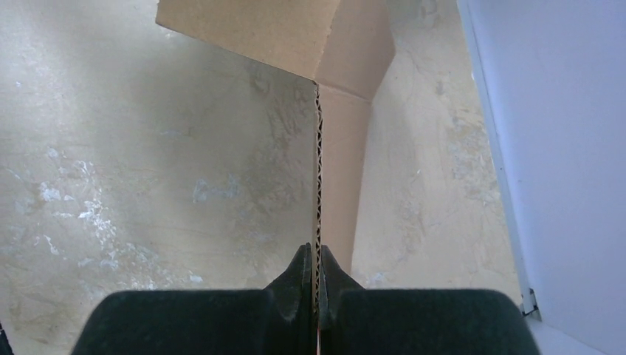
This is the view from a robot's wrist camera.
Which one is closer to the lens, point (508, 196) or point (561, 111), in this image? point (561, 111)
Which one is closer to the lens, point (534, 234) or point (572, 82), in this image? point (572, 82)
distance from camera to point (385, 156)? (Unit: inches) 18.9
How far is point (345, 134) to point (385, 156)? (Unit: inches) 3.1
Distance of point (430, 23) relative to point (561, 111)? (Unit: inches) 9.1
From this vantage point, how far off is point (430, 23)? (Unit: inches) 19.5
